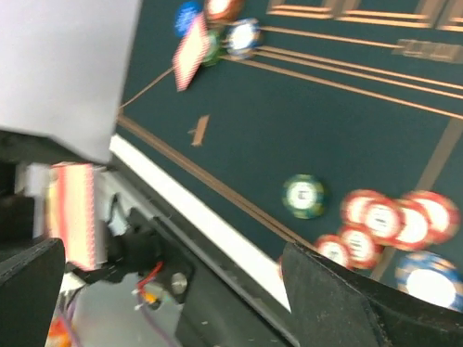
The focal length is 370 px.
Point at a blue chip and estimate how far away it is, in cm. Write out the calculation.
Location: (187, 11)
Opposite edges: (175, 32), (194, 1)
Span in the image = sqrt((194 - 175)^2 + (32 - 1)^2) = 36 px
True span: about 5.0 cm
Depth = focal length * true span / span in the image = 370 * 5.0 / 36 = 51.4 cm
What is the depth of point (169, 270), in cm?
56.1
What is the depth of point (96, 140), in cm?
77.5
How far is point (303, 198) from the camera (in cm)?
35.3
